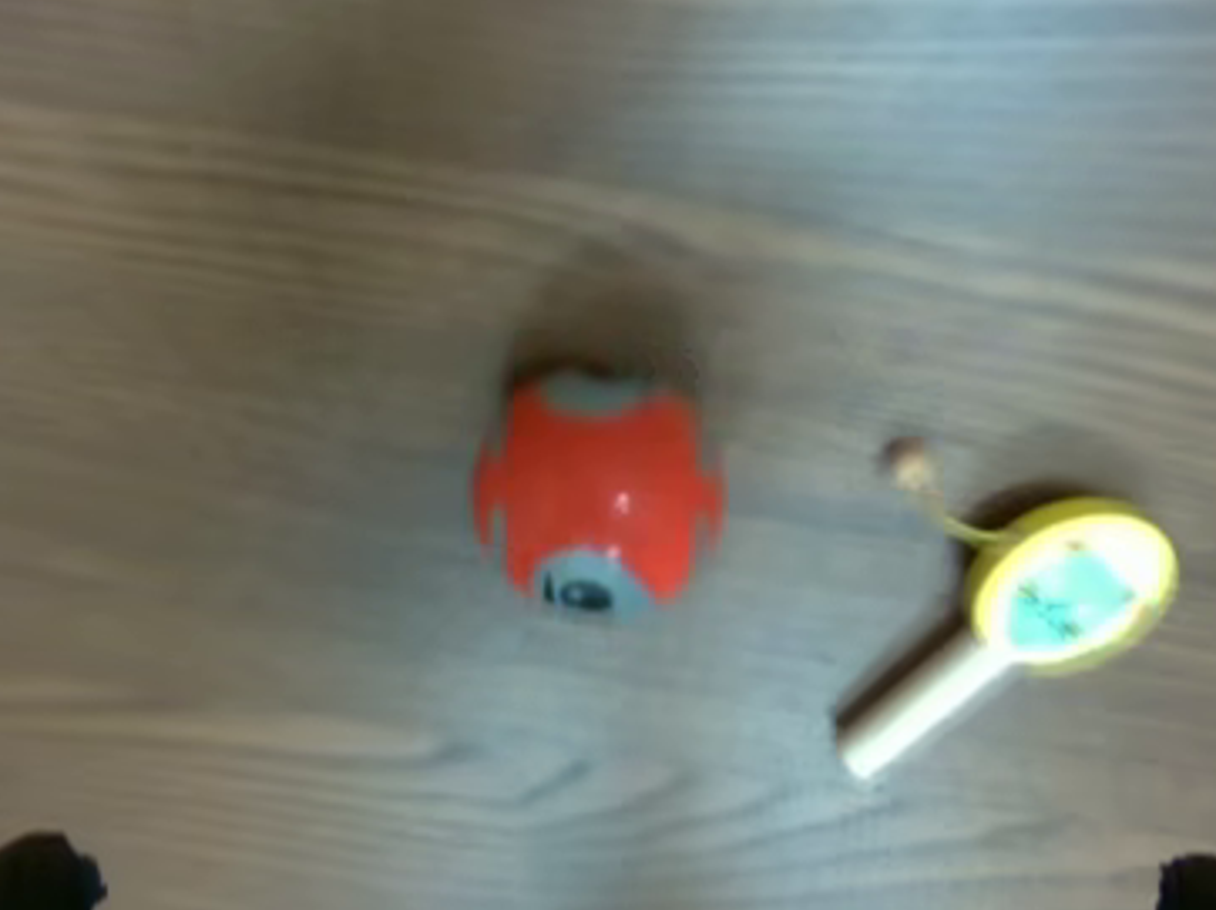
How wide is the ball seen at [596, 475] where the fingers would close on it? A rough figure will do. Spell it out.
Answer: Two inches
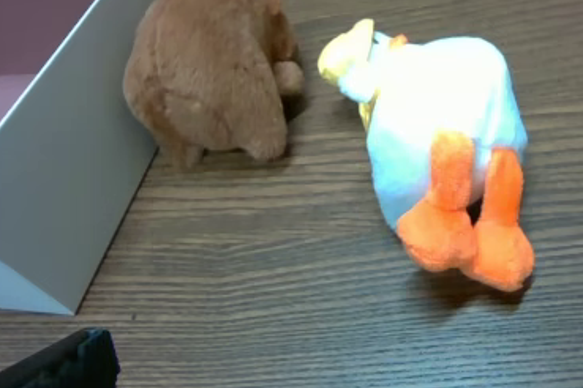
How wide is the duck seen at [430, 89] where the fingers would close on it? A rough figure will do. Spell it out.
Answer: Three inches
